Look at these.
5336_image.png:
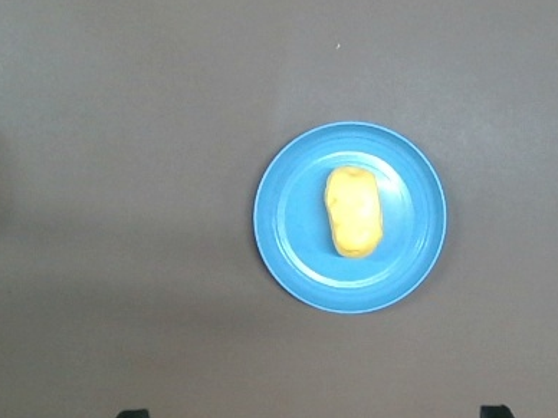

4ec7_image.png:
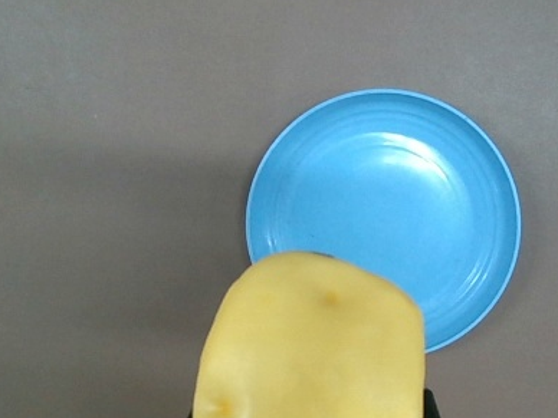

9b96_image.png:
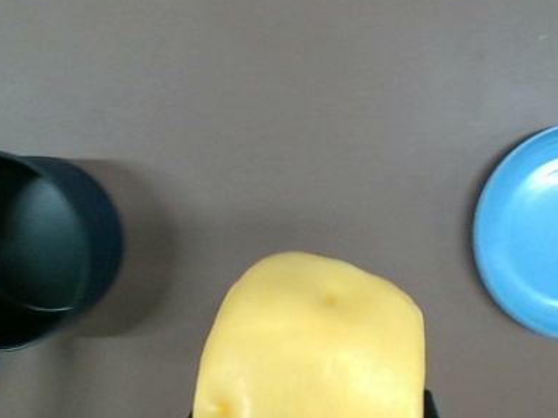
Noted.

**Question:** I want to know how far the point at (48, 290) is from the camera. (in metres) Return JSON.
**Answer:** {"estimate_m": 0.57}

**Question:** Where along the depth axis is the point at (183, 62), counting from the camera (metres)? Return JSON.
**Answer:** {"estimate_m": 0.54}

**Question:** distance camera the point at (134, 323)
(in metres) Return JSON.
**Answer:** {"estimate_m": 0.57}

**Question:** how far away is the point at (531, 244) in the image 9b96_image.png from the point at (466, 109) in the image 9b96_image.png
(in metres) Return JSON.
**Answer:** {"estimate_m": 0.14}

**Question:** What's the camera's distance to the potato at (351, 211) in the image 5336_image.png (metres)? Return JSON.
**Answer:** {"estimate_m": 0.54}

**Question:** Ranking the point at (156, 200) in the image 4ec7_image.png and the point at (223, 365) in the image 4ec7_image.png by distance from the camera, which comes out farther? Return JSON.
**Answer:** {"estimate": "point at (156, 200) in the image 4ec7_image.png"}

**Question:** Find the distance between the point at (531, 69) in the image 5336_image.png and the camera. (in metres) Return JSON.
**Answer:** {"estimate_m": 0.56}

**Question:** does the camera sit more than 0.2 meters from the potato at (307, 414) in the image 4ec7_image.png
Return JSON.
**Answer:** {"estimate": false}

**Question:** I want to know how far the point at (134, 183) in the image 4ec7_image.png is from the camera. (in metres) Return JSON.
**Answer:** {"estimate_m": 0.45}

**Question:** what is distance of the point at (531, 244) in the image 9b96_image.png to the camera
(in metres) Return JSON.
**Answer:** {"estimate_m": 0.49}

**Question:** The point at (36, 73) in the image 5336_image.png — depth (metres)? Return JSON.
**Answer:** {"estimate_m": 0.60}

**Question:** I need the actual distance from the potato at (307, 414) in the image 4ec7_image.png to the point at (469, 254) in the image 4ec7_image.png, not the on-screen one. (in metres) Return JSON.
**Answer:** {"estimate_m": 0.31}

